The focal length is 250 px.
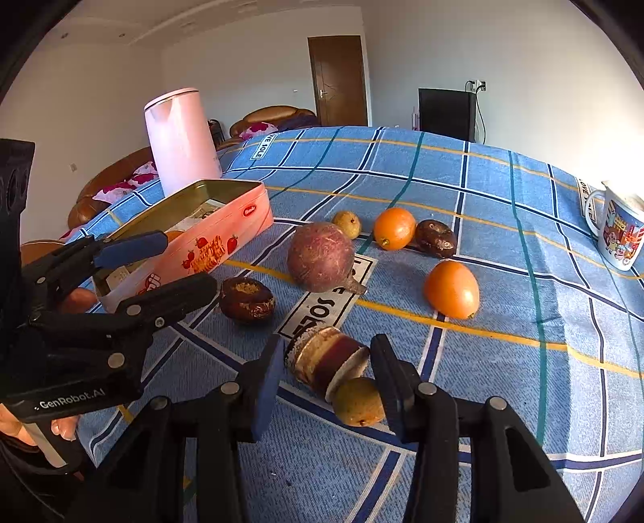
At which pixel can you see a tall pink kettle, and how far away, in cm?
[179, 139], 34.8 cm

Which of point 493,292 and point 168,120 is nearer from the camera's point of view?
point 493,292

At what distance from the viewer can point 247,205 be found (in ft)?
0.741

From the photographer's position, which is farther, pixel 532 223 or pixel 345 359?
pixel 532 223

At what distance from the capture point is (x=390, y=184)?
31.4 cm

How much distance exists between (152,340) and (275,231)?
0.185 meters

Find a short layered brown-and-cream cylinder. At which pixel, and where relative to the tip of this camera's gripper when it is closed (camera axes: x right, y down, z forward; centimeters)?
[324,362], offset (-0.1, 0.0, -2.7)

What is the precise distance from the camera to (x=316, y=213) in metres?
0.269

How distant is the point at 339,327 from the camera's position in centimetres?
15.4

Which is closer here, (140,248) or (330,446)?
(330,446)

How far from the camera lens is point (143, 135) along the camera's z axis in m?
2.541

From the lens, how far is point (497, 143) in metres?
1.073

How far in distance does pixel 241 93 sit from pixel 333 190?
428.9 cm

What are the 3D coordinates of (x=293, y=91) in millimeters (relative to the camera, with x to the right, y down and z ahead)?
(-530, -3094, 3236)

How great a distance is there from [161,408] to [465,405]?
99mm

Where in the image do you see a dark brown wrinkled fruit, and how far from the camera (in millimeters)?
(246, 300), 146 millimeters

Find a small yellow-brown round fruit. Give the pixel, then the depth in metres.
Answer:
[358, 400], 0.094 metres

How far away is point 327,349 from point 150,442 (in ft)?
0.263

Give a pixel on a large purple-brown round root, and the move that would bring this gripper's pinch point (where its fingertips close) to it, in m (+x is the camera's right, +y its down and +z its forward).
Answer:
[322,256], offset (-0.003, -0.049, 0.018)

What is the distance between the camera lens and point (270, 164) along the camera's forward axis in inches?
16.80

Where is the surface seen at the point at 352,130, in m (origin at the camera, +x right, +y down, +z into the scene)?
(0.050, -0.266, 0.391)

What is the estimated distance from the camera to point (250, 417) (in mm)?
63

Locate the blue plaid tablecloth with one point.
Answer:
(503,386)
